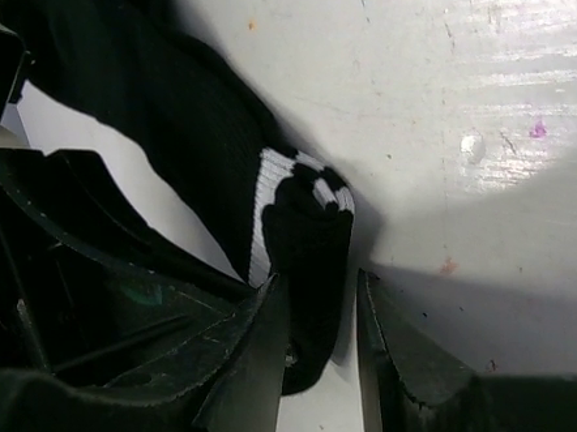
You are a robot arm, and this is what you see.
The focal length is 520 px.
Checking: how far is the spot at (x=272, y=141) from my camera right now (mm)?
159mm.
How much more depth does the spot at (x=158, y=85) have than the spot at (x=270, y=345) (mm)?
71mm.
The spot at (x=72, y=98) — depth (mm)?
226mm.
Please report the distance between the lens and the spot at (x=320, y=107). In mm, please.
141mm.
I'd like the distance from the camera to the spot at (x=499, y=363). In mm, please.
114mm.
Please report the distance between the lens and the spot at (x=276, y=31). In mm, please.
147mm.
